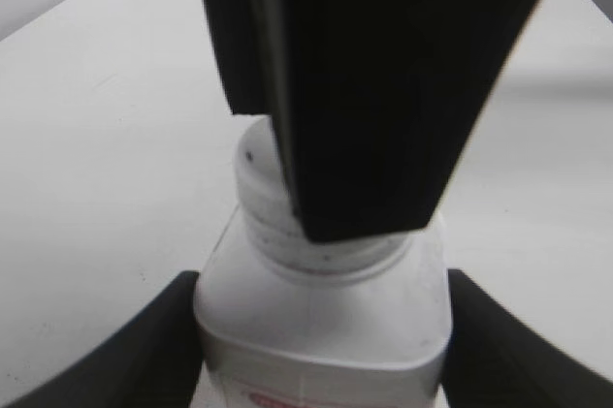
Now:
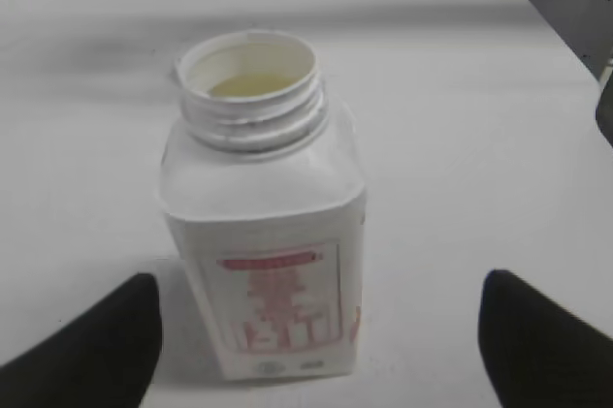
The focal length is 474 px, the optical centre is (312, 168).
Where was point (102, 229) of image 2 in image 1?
hidden
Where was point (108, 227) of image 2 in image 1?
hidden
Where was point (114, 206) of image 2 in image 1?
hidden
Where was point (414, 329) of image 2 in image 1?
out of view
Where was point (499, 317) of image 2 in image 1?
on the gripper
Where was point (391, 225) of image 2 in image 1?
hidden
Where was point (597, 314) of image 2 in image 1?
out of view
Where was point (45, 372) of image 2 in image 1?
on the gripper
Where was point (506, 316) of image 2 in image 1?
on the gripper
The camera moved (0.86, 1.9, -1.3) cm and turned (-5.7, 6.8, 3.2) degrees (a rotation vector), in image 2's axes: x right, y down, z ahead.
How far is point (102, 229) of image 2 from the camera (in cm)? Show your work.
Same point in image 1: hidden, so can't triangulate
Estimated depth ≈ 24.6 cm
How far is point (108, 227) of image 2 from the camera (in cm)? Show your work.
Same point in image 1: hidden, so can't triangulate
Estimated depth ≈ 24.7 cm
